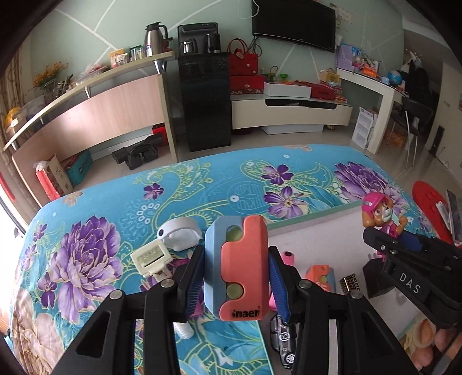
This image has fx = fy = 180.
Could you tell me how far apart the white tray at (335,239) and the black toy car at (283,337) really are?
about 0.168 m
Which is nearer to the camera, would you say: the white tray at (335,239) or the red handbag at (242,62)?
the white tray
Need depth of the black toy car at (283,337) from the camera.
about 0.134 m
